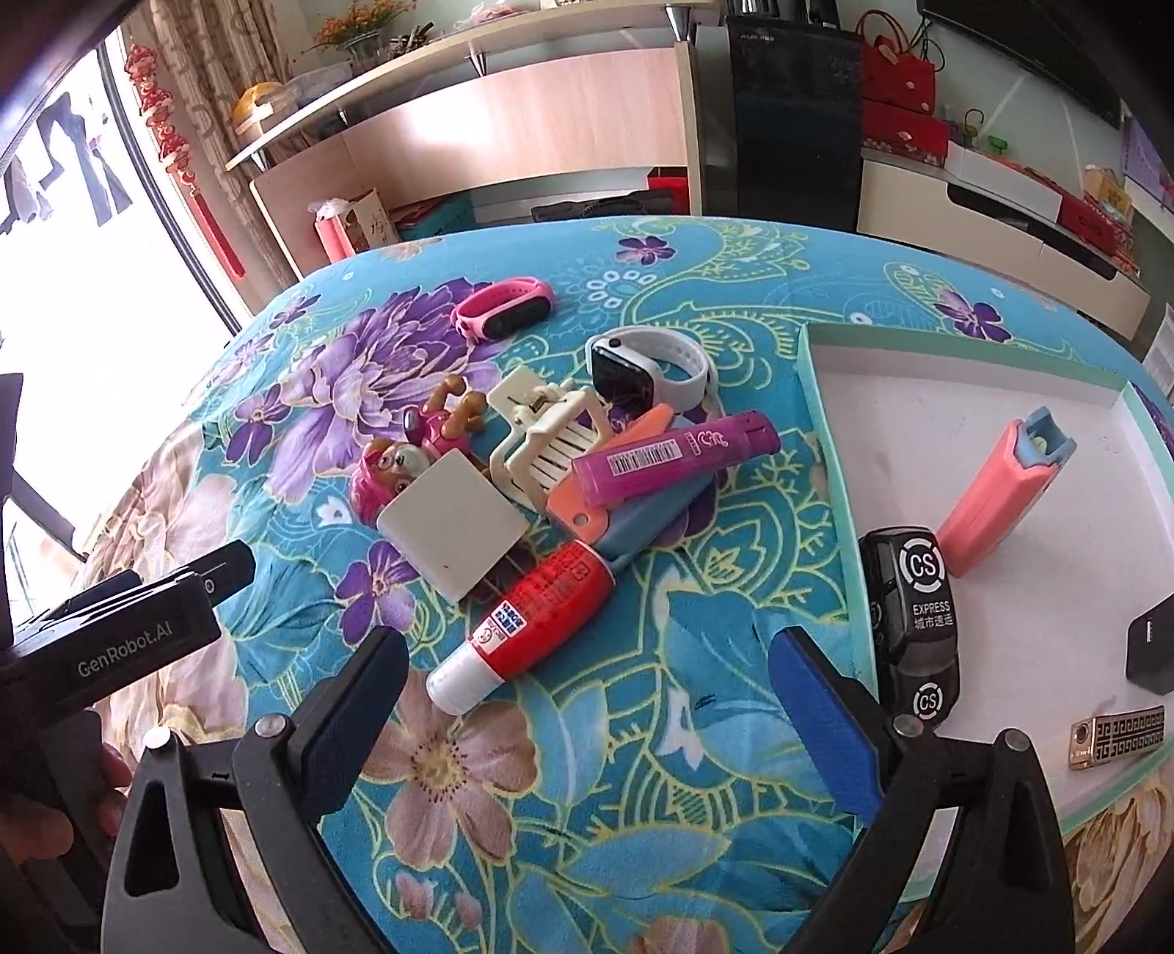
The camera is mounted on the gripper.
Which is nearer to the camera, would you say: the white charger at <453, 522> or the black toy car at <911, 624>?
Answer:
the black toy car
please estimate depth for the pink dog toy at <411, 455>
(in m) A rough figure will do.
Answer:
0.17 metres
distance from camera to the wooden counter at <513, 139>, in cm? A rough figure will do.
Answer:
103 centimetres
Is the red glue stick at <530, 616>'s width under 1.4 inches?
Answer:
yes
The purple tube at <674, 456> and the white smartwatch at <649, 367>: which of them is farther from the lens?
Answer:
the white smartwatch
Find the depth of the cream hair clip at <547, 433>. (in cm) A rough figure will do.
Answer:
17 centimetres
